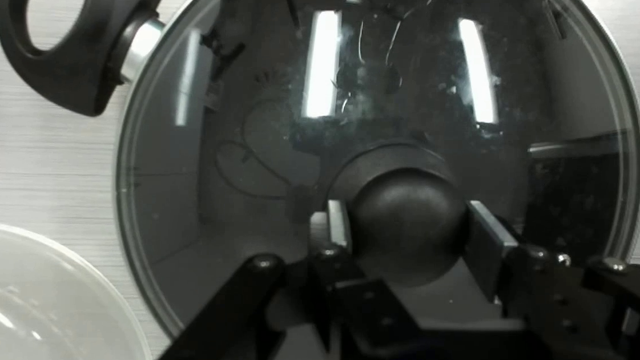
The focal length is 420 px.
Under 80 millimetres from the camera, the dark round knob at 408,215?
Nope.
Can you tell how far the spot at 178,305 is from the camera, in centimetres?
20.6 centimetres.
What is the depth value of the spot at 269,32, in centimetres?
18.2 centimetres.
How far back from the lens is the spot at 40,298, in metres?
0.307 metres.
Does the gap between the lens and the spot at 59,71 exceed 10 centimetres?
Yep.
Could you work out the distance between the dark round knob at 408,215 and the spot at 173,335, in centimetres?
13.5 centimetres.
